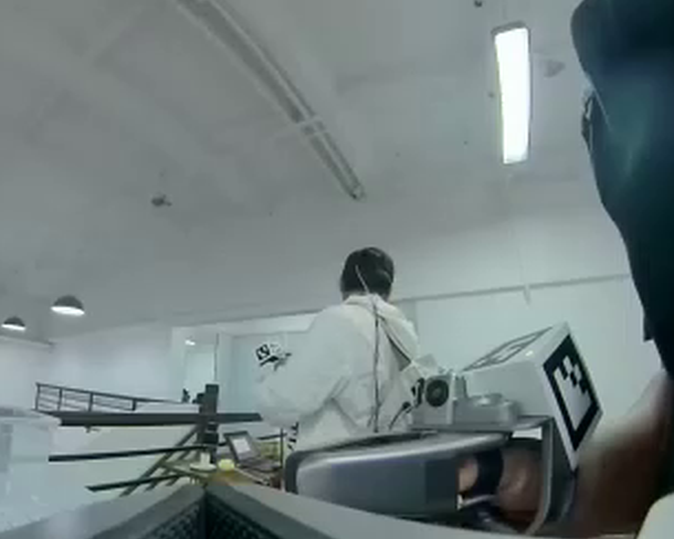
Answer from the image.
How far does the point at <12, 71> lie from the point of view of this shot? I'd estimate 1.71 metres.
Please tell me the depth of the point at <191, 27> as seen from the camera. The depth is 2.01 metres.
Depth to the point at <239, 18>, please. 1.85 metres from the camera.
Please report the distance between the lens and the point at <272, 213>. It's 4.38 metres away.
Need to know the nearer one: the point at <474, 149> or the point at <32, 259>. The point at <474, 149>.
